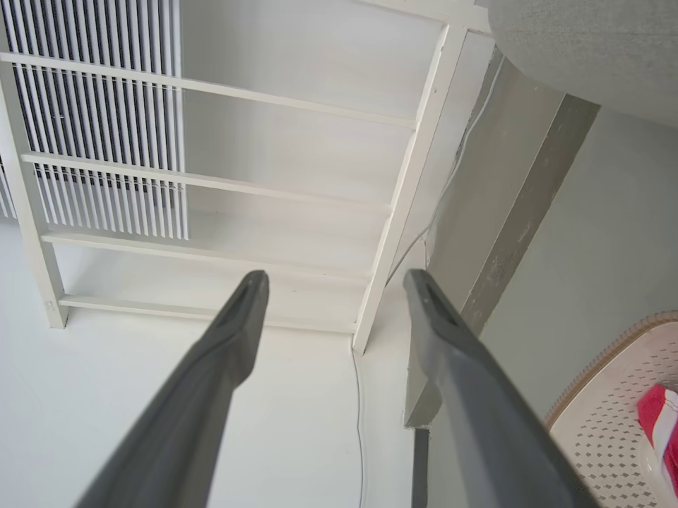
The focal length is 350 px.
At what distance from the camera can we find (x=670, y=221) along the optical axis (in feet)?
1.454

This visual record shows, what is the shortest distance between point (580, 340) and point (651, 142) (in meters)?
0.306

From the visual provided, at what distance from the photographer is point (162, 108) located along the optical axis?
674mm

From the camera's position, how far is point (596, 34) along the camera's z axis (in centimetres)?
21.1

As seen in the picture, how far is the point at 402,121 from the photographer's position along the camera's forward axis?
0.701 m

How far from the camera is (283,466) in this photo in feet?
2.999

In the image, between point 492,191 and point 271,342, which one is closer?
point 492,191

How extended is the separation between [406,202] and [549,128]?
0.967 ft

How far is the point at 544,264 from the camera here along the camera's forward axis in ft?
2.138

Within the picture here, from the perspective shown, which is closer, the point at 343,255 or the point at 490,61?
the point at 490,61

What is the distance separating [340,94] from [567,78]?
68.8 cm

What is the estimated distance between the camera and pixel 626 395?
0.394 m

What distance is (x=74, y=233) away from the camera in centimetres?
78.4

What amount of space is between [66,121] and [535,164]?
909mm

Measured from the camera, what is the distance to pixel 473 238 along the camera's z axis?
78.0cm

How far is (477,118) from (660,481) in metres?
0.694

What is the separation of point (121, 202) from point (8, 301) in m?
0.438

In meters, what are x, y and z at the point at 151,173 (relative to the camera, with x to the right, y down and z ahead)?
(-0.399, -0.170, 0.717)

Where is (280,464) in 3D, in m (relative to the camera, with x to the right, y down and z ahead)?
(-0.155, 0.564, 0.913)

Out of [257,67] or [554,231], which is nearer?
[554,231]

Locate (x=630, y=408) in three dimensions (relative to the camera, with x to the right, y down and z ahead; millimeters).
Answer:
(338, 180, 402)
